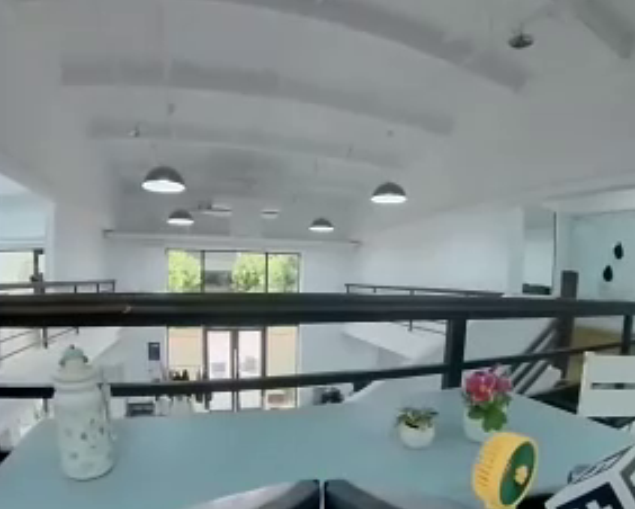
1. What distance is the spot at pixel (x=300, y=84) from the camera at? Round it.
roughly 416 centimeters
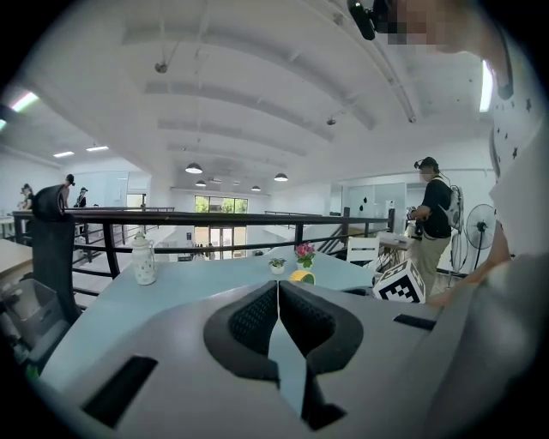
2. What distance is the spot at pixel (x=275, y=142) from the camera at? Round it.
roughly 424 centimeters
